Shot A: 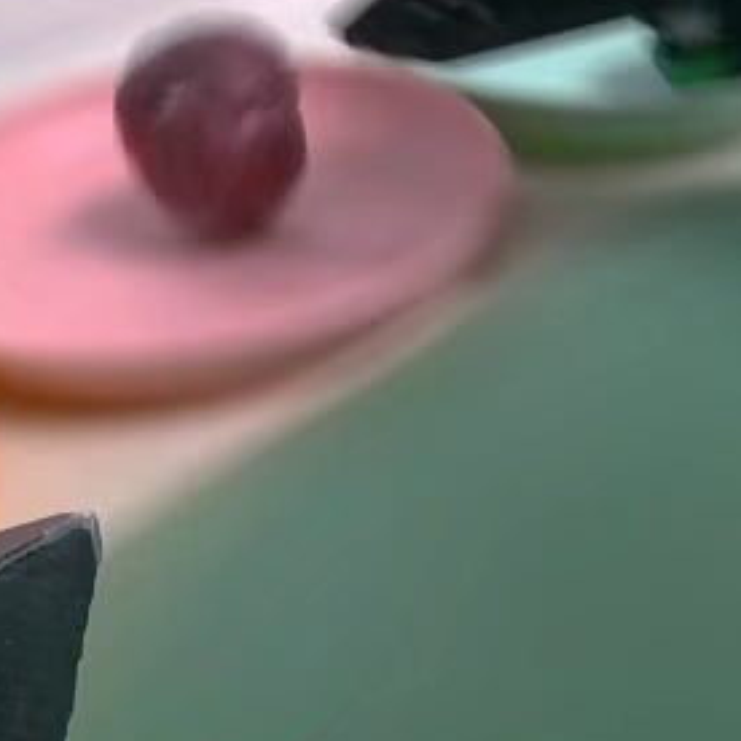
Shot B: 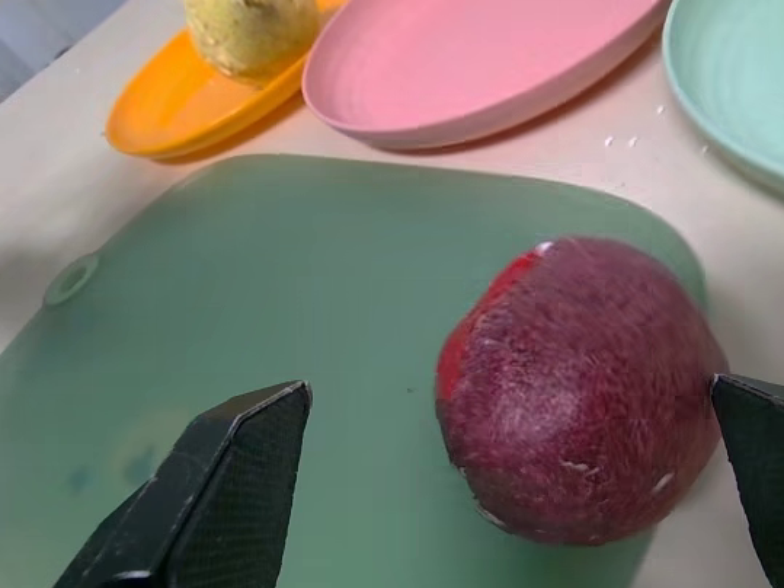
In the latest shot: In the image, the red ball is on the right.
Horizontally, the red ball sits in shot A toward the left.
